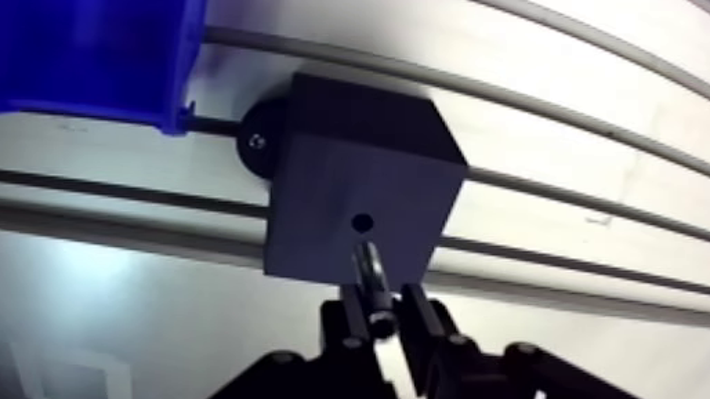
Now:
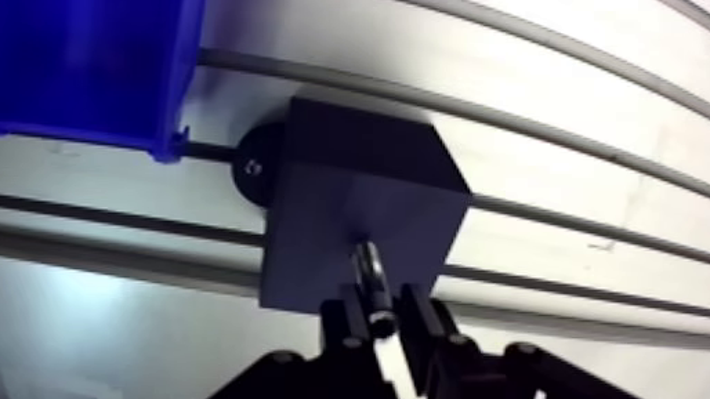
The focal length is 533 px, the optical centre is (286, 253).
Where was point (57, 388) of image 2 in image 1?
[65, 361]
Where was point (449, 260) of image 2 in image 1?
[446, 231]
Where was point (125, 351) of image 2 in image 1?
[132, 322]
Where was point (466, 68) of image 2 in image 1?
[464, 45]
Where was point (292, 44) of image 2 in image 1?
[296, 22]
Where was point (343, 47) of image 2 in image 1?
[344, 25]
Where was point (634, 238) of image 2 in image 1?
[631, 213]
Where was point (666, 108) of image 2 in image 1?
[662, 86]
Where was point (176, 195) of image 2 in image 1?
[182, 169]
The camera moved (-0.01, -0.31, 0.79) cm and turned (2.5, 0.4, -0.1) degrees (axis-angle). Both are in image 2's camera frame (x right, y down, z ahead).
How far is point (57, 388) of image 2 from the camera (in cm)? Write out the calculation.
Match in image 1: (65, 361)
Lens distortion: too large to triangulate
Depth ≈ 36.6 cm
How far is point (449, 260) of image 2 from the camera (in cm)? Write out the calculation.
Match in image 1: (446, 231)
Lens distortion: small
Corrected for the turn = (446, 231) rotated by (-2.5, -0.4, 0.1) degrees = (442, 255)
Parallax in x = 442 - 449 = -7 px, too small to triangulate
Depth ≈ 30.7 cm
